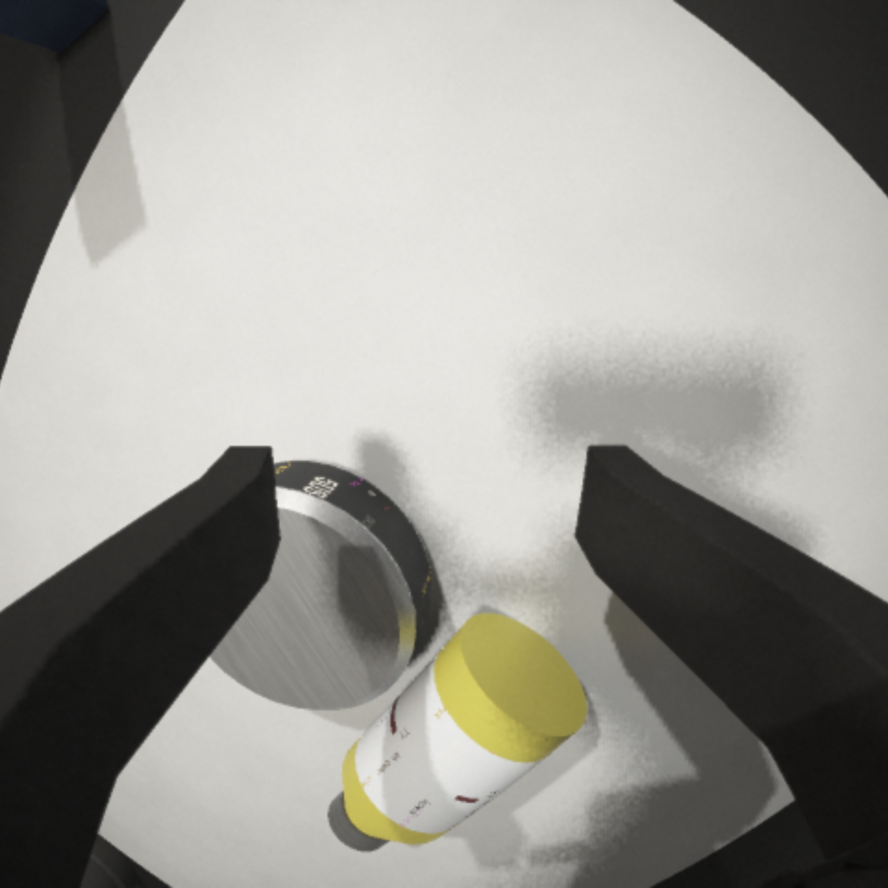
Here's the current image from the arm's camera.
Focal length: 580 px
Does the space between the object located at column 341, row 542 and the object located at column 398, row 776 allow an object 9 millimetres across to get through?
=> no
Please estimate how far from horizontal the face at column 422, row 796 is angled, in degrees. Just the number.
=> 8
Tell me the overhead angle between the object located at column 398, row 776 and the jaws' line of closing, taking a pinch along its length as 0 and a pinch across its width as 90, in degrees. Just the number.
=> 59
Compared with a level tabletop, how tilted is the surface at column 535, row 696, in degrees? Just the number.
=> 90
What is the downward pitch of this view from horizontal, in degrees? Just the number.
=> 72
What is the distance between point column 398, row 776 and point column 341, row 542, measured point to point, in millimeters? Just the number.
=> 82
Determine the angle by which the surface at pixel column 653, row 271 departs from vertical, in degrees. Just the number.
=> 90
